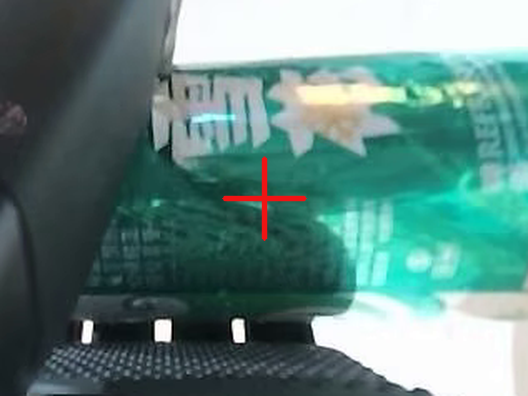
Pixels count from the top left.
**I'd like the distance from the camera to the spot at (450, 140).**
about 3.7 inches

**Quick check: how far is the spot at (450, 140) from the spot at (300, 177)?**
about 1.0 inches

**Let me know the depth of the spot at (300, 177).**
about 3.4 inches

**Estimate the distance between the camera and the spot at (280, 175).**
about 3.3 inches

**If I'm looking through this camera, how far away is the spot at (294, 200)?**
about 3.4 inches

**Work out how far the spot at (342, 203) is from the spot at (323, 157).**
about 0.3 inches

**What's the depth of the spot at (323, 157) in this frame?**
about 3.4 inches

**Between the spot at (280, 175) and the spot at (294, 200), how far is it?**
about 0.2 inches

